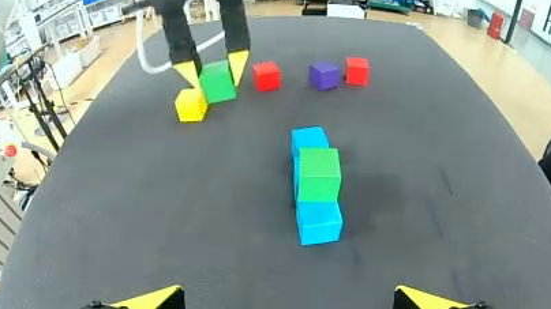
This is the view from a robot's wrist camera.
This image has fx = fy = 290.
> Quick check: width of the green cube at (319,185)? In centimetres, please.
roughly 2.9 centimetres
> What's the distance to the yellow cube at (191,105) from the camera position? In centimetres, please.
roughly 31.7 centimetres
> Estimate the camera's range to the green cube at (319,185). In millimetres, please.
roughly 206 millimetres
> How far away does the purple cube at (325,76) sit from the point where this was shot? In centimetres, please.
roughly 36.4 centimetres
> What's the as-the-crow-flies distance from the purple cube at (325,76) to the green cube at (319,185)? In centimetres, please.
roughly 21.8 centimetres
